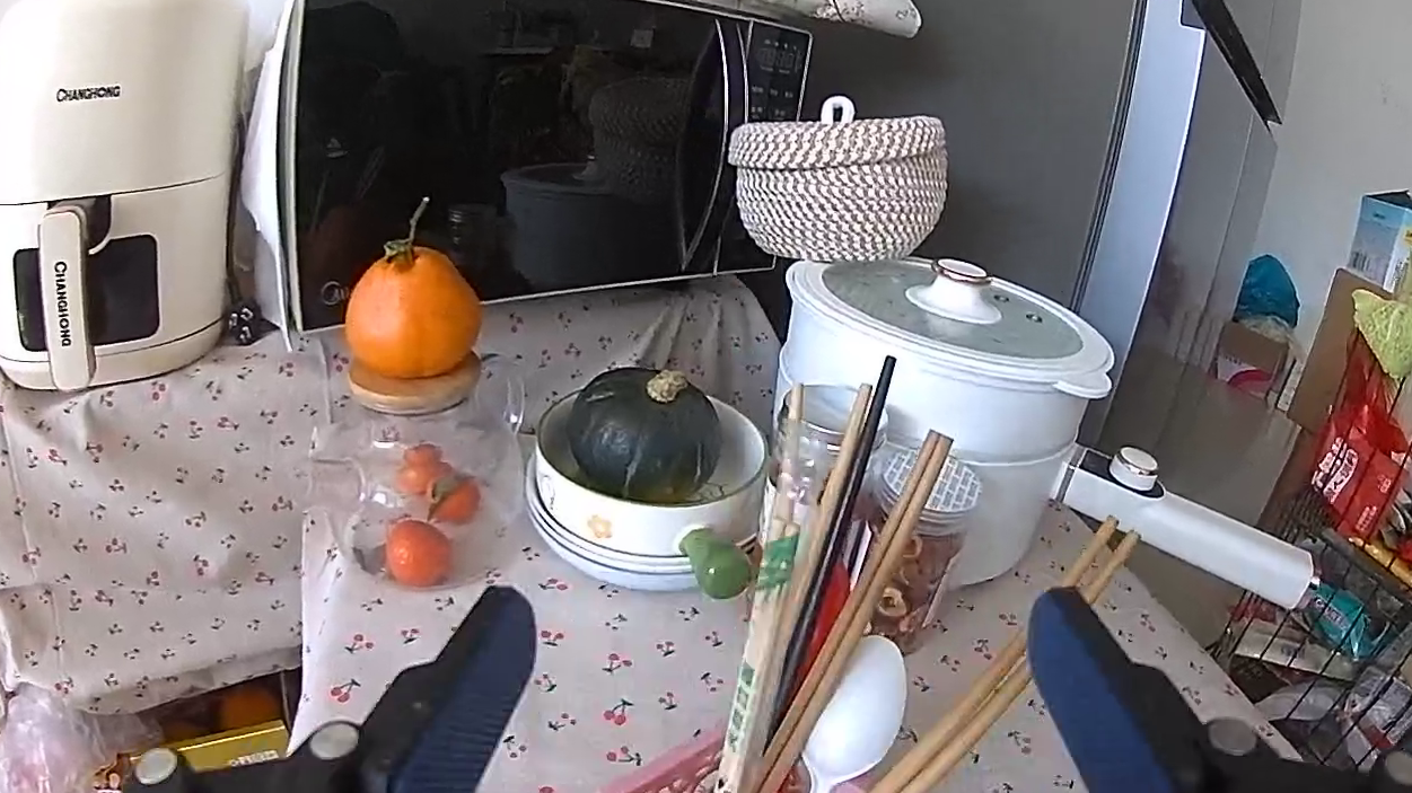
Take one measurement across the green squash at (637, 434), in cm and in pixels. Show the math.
True span ~ 9.5 cm
Endpoints: (567, 430), (720, 440)
Span in pixels = sqrt((720 - 567)**2 + (440 - 430)**2) = 153 px
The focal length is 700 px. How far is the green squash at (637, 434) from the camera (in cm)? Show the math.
Distance from the camera = focal length * true span / span in pixels = 700 * 9.5 / 153 = 43.5 cm
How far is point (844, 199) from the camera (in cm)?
45.3
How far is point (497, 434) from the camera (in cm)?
41.0
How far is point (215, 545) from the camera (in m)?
0.396
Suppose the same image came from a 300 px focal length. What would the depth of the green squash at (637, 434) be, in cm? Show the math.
Distance from the camera = focal length * true span / span in pixels = 300 * 9.5 / 153 = 18.6 cm
